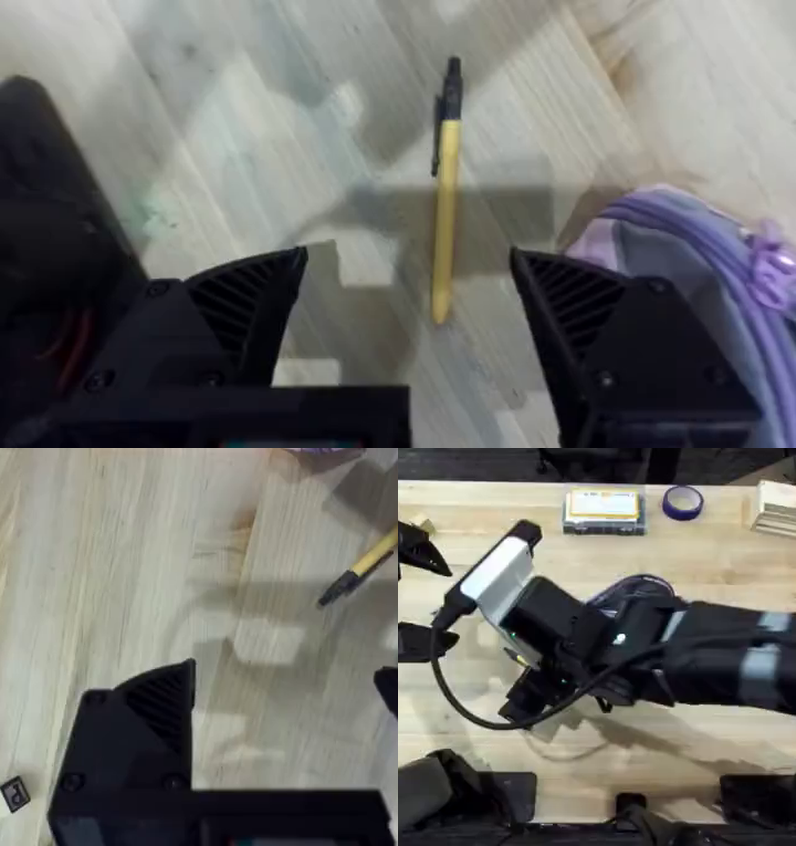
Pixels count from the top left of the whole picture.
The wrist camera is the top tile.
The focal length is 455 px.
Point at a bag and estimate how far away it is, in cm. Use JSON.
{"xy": [673, 260], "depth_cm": 19.0}
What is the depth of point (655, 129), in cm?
25.0
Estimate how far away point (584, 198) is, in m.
0.25
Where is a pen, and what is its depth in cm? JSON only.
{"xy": [443, 187], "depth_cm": 25.2}
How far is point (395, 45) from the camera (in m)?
0.26
